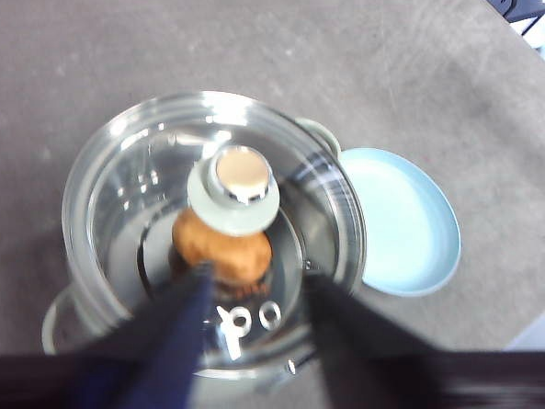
**Question:** Which side of the potato, left or right, should a spoon go if it must sit between the potato and the lid in the picture?
**Answer:** Left

**Question:** If a strip of tape covers one side edge of the picture far enough to hide the potato but not the lid, which edge is it on: right or left?
**Answer:** Right

